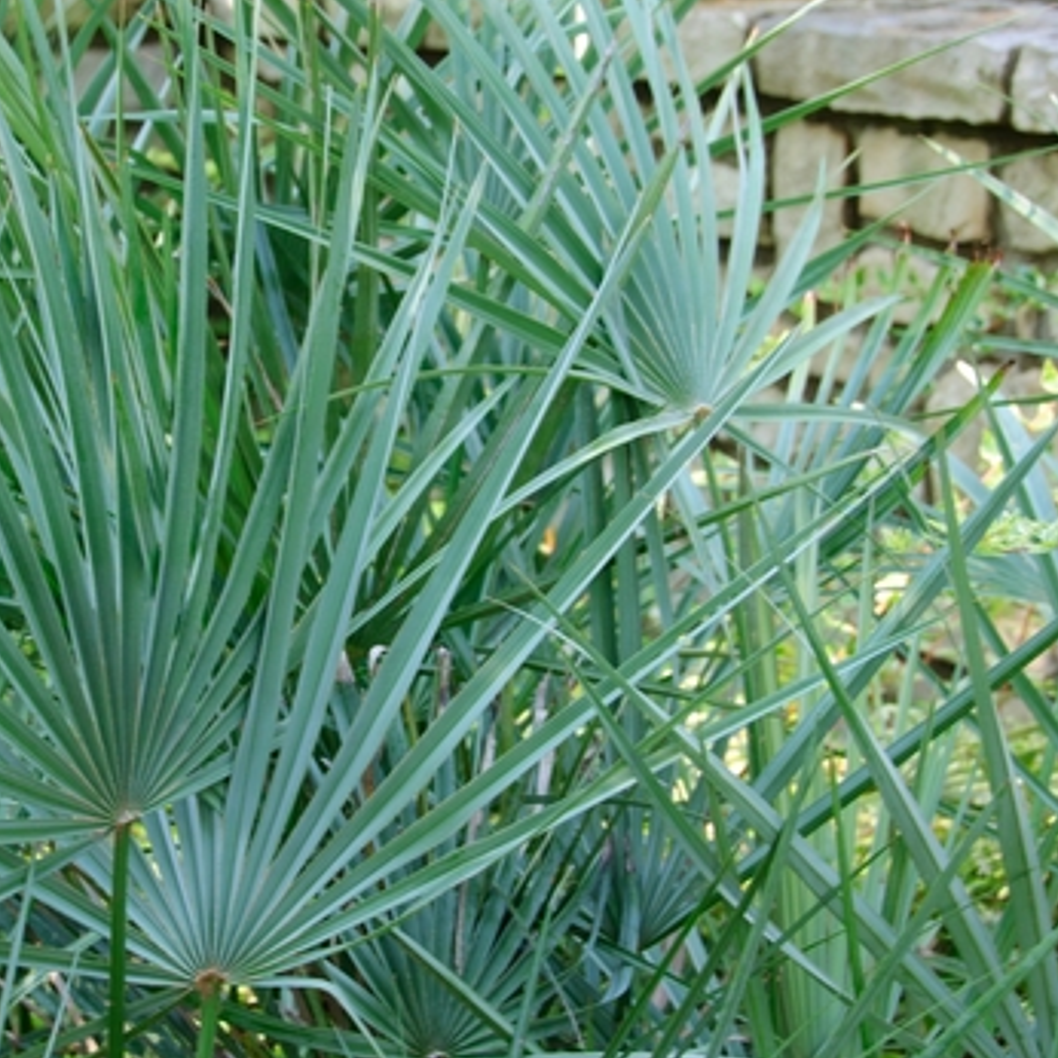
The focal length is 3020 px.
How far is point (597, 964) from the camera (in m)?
2.786
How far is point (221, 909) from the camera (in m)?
2.543
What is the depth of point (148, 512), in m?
2.531
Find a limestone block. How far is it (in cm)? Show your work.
Pixel: (894, 38)
Edge pixels: (753, 62), (1010, 53)
Size in pixels = √((1010 - 753)² + (62 - 53)²) = 257 px
Physical size ≈ 38.0 cm
Distance from the camera = focal length · physical size / size in pixels = 3020 · 38.0 / 257 = 446.5 cm
